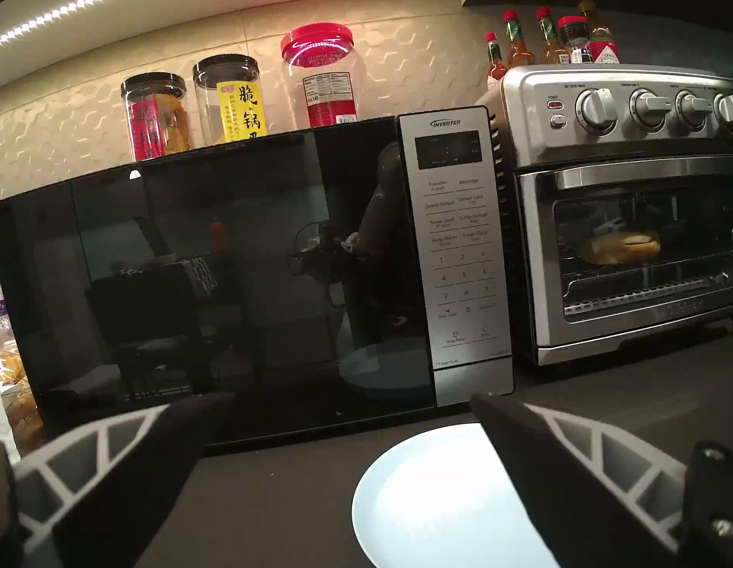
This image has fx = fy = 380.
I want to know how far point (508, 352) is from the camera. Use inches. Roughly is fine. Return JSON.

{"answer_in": 15}

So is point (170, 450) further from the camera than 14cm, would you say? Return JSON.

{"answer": false}

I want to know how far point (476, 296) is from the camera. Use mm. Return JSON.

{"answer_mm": 372}

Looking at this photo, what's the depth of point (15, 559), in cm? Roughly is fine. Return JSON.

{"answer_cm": 4}

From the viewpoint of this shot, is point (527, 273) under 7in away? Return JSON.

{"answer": false}

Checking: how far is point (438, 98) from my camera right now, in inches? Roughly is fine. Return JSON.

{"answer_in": 28}

